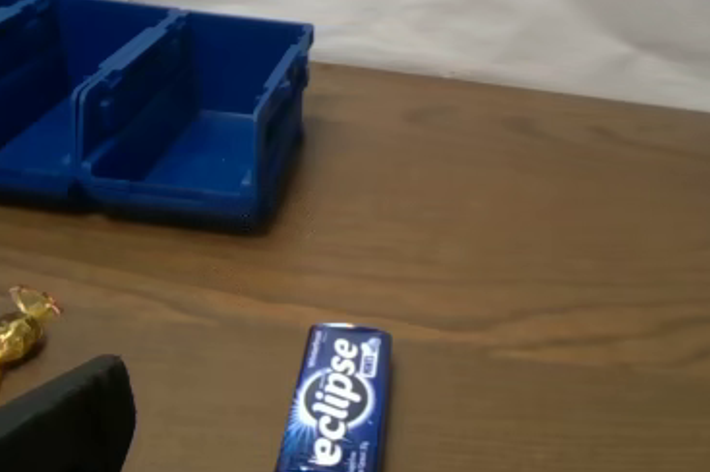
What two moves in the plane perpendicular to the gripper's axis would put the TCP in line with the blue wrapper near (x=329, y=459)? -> 4.1 cm left, 13.4 cm down
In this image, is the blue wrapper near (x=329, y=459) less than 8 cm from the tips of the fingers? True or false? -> False
